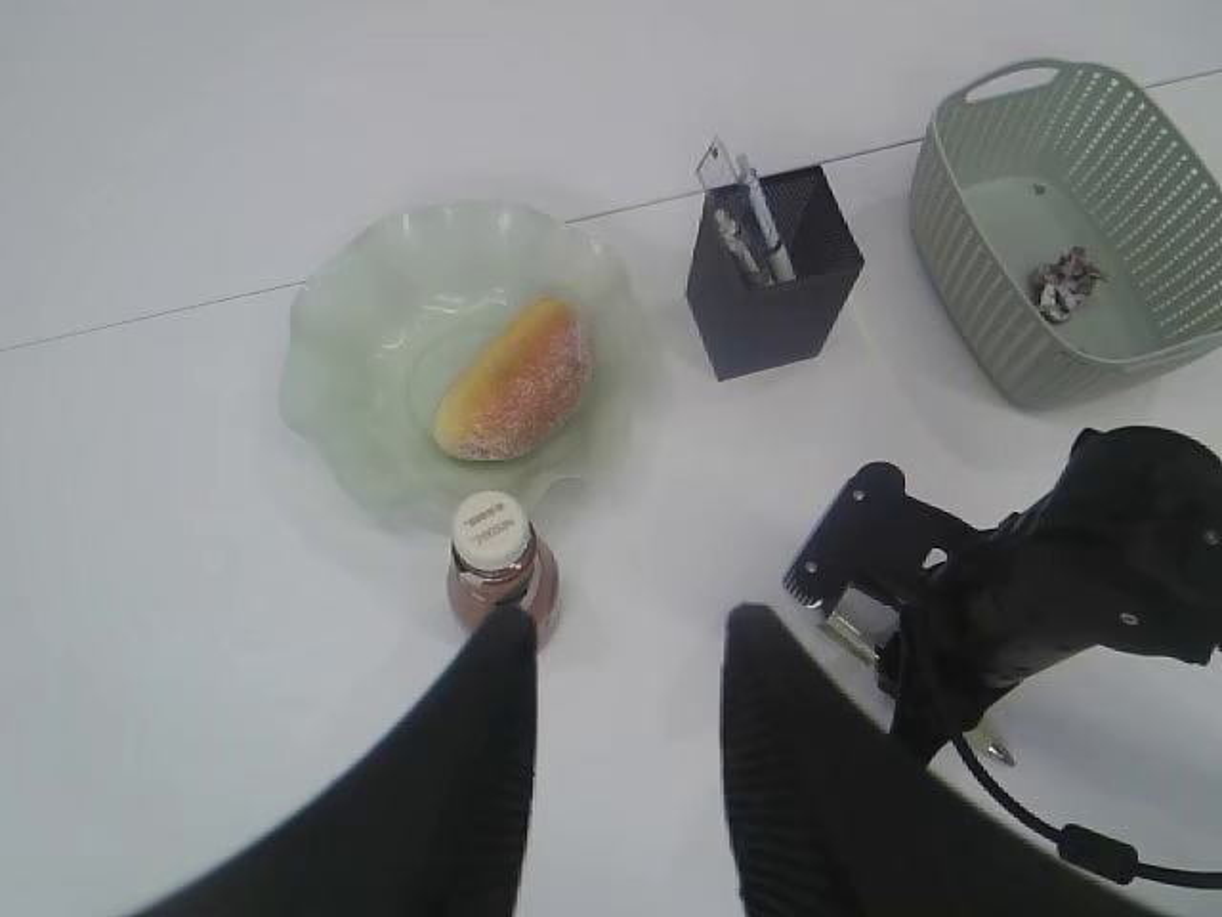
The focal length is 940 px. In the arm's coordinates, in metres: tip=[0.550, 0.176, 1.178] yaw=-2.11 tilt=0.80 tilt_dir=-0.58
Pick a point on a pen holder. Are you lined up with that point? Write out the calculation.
Pen holder: pixel (772, 295)
Where the gripper would land, going straight down: (582, 812)
Error right in the image ≈ 0.097 m
Error up in the image ≈ 0.262 m
Image right, in the arm's axes = (cos(yaw), sin(yaw)) = (cos(-2.11), sin(-2.11)) = (-0.513, -0.858)
Image up, in the arm's axes = (-sin(yaw), cos(yaw)) = (0.858, -0.513)
Move = error right * image right + error up * image up = 0.097 * (-0.513, -0.858) + 0.262 * (0.858, -0.513) = (0.175, -0.218) m
Goal = tip + move = (0.550, 0.176) + (0.175, -0.218) = (0.725, -0.042) m
Distance to move = sqrt(0.175^2 + (-0.218)^2) = 0.280 m
Lined up (within 0.02 m)? 0.280 >= 0.02, so no
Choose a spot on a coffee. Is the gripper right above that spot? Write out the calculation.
Coffee: pixel (501, 575)
Where the gripper would land, going straight down: (582, 812)
Error right in the image ≈ -0.039 m
Error up in the image ≈ 0.087 m
Image right, in the arm's axes = (cos(yaw), sin(yaw)) = (cos(-2.11), sin(-2.11)) = (-0.513, -0.858)
Image up, in the arm's axes = (-sin(yaw), cos(yaw)) = (0.858, -0.513)
Move = error right * image right + error up * image up = -0.039 * (-0.513, -0.858) + 0.087 * (0.858, -0.513) = (0.095, -0.011) m
Goal = tip + move = (0.550, 0.176) + (0.095, -0.011) = (0.645, 0.165) m
Distance to move = sqrt(0.095^2 + (-0.011)^2) = 0.096 m
Lined up (within 0.02 m)? 0.096 >= 0.02, so no
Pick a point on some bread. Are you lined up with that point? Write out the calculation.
Bread: pixel (512, 375)
Where the gripper would land, going straight down: (582, 812)
Error right in the image ≈ -0.047 m
Error up in the image ≈ 0.229 m
Image right, in the arm's axes = (cos(yaw), sin(yaw)) = (cos(-2.11), sin(-2.11)) = (-0.513, -0.858)
Image up, in the arm's axes = (-sin(yaw), cos(yaw)) = (0.858, -0.513)
Move = error right * image right + error up * image up = -0.047 * (-0.513, -0.858) + 0.229 * (0.858, -0.513) = (0.221, -0.077) m
Goal = tip + move = (0.550, 0.176) + (0.221, -0.077) = (0.771, 0.099) m
Distance to move = sqrt(0.221^2 + (-0.077)^2) = 0.234 m
Lined up (within 0.02 m)? 0.234 >= 0.02, so no
